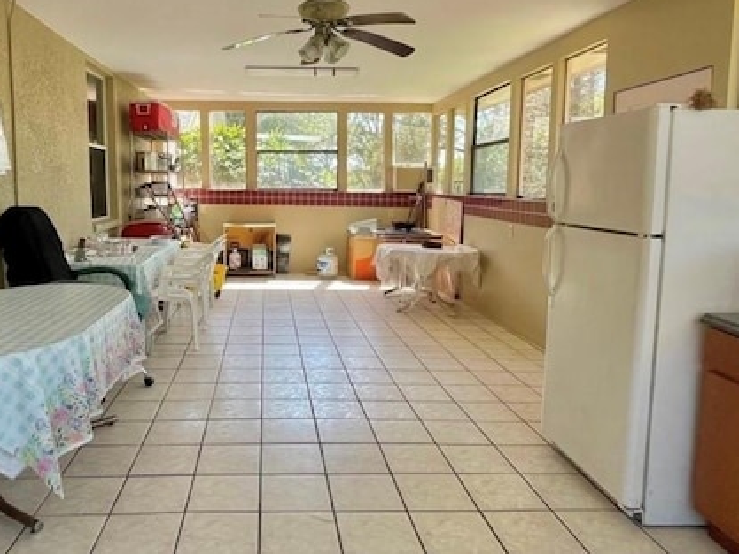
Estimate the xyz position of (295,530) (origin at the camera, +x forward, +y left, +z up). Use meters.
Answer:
(2.10, 0.30, -0.97)

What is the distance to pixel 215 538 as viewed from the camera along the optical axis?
2010 mm

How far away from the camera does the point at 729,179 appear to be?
2.18 m

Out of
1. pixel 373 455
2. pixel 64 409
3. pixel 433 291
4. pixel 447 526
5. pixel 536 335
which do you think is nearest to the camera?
pixel 64 409

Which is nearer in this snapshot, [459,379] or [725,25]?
[725,25]

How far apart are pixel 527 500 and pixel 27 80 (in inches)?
154

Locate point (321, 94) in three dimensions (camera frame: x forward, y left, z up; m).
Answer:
(6.95, 0.66, 2.45)

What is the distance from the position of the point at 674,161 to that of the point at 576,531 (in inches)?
57.7

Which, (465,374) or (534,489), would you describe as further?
(465,374)

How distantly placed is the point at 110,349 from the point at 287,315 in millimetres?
3130

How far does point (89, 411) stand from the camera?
195cm

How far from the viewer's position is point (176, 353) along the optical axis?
410 centimetres

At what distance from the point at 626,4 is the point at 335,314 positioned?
355 centimetres

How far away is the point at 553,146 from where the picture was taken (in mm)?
4573

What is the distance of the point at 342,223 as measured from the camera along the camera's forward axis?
7.89 meters

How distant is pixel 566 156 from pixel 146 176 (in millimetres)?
5378

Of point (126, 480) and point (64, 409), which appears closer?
point (64, 409)

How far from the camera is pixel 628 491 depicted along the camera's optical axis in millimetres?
2350

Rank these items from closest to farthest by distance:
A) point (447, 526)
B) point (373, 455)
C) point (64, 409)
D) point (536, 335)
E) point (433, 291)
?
1. point (64, 409)
2. point (447, 526)
3. point (373, 455)
4. point (536, 335)
5. point (433, 291)

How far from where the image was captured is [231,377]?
3626mm

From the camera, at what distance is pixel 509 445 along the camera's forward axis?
9.63ft

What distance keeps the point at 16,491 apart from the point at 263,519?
112 centimetres

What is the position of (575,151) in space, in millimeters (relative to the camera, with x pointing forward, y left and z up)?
(2629, -951, 603)
